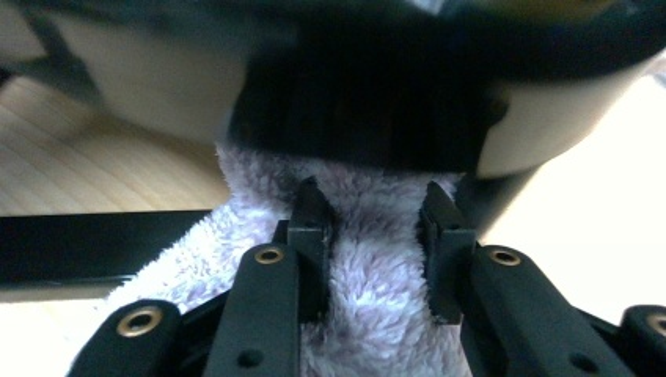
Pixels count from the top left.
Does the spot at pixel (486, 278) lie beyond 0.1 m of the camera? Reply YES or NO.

NO

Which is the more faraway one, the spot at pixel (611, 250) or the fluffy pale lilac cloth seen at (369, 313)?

the spot at pixel (611, 250)

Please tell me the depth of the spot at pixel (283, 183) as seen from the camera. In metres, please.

about 0.102 m

